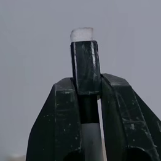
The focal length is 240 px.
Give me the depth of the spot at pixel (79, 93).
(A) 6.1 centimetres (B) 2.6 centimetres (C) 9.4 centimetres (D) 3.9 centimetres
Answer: (C)
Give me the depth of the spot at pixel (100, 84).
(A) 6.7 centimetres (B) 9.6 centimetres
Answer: (B)
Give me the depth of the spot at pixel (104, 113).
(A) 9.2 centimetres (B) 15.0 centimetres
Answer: (A)
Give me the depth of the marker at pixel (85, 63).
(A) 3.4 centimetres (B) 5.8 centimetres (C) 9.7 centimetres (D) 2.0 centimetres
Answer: (C)
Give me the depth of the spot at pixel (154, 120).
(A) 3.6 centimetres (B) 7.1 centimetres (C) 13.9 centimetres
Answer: (B)
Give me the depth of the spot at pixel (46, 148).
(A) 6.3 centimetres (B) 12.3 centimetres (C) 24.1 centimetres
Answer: (A)
